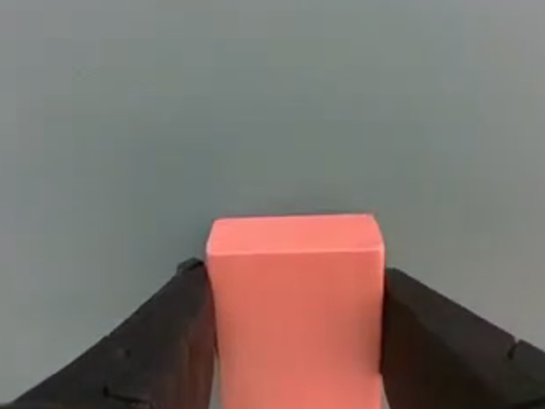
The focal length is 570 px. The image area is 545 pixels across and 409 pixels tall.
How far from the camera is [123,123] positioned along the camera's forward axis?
10.0 centimetres

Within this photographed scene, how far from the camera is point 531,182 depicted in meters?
0.101

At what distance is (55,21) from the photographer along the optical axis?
0.092 m

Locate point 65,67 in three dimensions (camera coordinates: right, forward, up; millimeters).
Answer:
(-36, 96, 24)

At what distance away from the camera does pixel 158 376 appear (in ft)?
0.210

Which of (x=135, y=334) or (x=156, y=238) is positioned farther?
(x=156, y=238)

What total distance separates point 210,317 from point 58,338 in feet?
0.149

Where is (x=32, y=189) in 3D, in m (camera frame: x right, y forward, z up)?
(-0.046, 0.106, 0.003)

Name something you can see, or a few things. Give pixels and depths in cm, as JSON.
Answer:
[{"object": "pale tan block", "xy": [296, 329], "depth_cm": 9.4}]

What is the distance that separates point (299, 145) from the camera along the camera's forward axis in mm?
101

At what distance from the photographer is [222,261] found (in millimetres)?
90

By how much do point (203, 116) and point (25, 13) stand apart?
1.35 inches

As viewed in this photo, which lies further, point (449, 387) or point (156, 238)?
point (156, 238)

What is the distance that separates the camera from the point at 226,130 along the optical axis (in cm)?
10.0

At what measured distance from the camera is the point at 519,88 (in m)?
0.095

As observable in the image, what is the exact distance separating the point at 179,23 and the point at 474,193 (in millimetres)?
59
